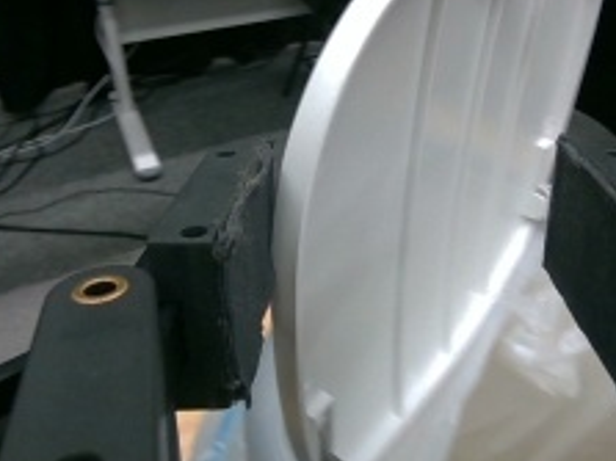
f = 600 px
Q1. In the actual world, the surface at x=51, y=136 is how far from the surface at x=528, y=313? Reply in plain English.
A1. In the real scene, the surface at x=51, y=136 and the surface at x=528, y=313 are separated by 6.4 feet, point to point.

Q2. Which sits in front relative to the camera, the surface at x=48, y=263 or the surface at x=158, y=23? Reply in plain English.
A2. Of the surface at x=48, y=263 and the surface at x=158, y=23, the camera is closer to the surface at x=48, y=263.

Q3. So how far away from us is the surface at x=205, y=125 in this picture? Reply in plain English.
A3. In camera coordinates, the surface at x=205, y=125 has a depth of 6.7 feet.

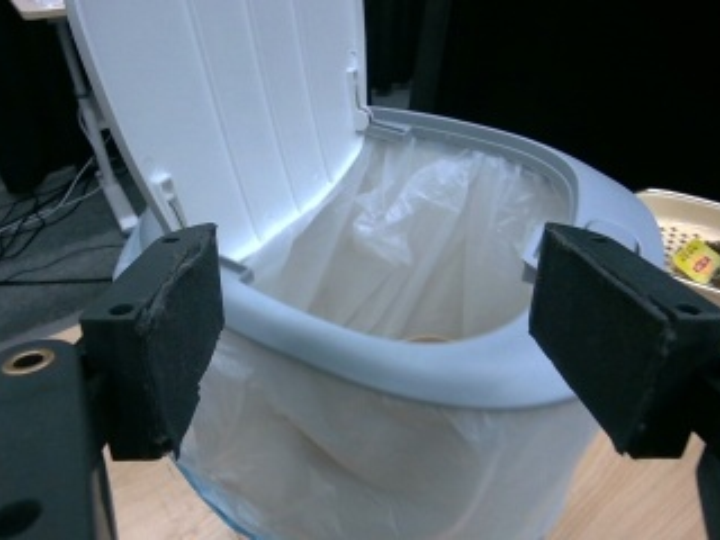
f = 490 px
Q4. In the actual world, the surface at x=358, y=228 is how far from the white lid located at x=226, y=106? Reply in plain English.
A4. In the real scene, the surface at x=358, y=228 and the white lid located at x=226, y=106 are separated by 0.4 feet, point to point.

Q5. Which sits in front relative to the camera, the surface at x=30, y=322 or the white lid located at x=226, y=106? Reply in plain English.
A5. Of the surface at x=30, y=322 and the white lid located at x=226, y=106, the camera is closer to the white lid located at x=226, y=106.

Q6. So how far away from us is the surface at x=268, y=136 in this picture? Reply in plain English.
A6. In camera coordinates, the surface at x=268, y=136 has a depth of 0.8 feet.

